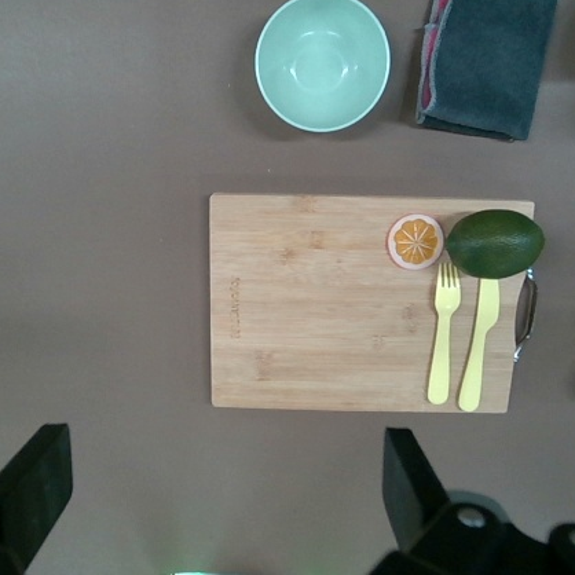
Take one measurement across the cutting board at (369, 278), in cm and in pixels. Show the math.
Real span ≈ 23.8 cm
Endpoints: (367, 411), (371, 197)
Apparent span = sqrt((371 - 367)^2 + (411 - 197)^2) = 214 px
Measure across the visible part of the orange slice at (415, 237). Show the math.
Real span ≈ 5.5 cm
Endpoints: (415, 215), (415, 268)
Apparent span = 268 - 215 = 53 px
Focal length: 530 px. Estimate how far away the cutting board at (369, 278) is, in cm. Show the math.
Distance = focal length * real span / apparent span = 530 * 23.8 / 214 = 58.9 cm
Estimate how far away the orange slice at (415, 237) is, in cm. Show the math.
Distance = focal length * real span / apparent span = 530 * 5.5 / 53 = 55.0 cm
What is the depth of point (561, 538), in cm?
9.7
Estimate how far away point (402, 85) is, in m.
0.524
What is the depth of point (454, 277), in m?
0.546
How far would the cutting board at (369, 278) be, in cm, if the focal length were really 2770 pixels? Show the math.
Distance = focal length * real span / apparent span = 2770 * 23.8 / 214 = 308.1 cm
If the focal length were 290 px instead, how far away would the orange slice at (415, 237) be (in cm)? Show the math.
Distance = focal length * real span / apparent span = 290 * 5.5 / 53 = 30.1 cm
